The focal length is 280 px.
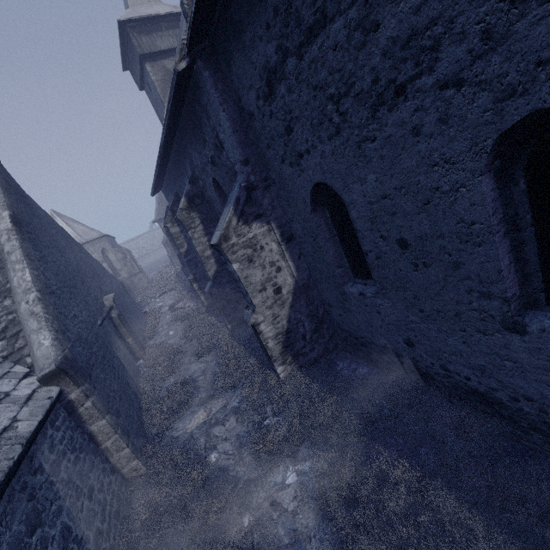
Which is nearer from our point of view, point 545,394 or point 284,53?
point 545,394

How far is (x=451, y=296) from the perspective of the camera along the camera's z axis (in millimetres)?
3490

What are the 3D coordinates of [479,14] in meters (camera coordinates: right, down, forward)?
(1.50, -1.92, 2.02)

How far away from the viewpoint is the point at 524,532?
2.83 metres

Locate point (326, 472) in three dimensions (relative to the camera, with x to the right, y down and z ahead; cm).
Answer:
(80, 309, 431)

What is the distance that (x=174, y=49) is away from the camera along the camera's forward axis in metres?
16.0

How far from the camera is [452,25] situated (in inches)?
85.7

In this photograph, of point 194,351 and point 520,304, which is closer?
point 520,304

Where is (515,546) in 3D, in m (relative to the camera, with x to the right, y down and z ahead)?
(2.42, 2.74, 2.77)

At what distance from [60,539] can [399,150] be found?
652 cm

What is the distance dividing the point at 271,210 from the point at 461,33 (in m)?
4.16

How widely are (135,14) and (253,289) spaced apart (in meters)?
18.4

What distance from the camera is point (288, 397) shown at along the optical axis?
6113mm

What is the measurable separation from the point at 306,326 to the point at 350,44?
528cm

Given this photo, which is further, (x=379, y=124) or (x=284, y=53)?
(x=284, y=53)

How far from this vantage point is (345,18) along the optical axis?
2.84 meters

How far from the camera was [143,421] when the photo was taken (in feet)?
25.4

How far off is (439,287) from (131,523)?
6424 millimetres

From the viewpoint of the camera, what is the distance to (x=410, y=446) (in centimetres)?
437

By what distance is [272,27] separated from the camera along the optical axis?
146 inches

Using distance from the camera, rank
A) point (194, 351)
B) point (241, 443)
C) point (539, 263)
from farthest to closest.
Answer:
point (194, 351)
point (241, 443)
point (539, 263)

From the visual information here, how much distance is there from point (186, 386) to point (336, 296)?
5429 millimetres

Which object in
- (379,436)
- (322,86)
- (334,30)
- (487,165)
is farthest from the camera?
(379,436)
